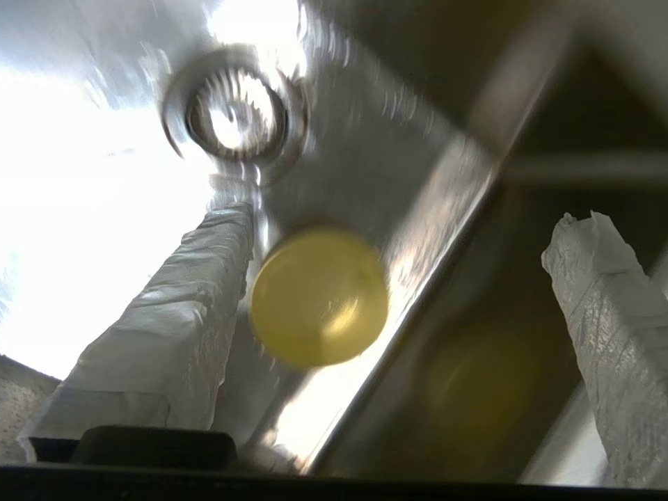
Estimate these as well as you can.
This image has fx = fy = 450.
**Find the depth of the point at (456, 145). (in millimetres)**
433mm

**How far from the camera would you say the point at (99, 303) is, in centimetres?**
37.3cm

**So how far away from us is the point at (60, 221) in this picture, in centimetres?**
36.2cm

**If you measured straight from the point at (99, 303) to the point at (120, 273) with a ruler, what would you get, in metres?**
0.028m

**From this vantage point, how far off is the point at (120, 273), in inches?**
14.8in

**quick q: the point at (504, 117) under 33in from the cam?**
yes

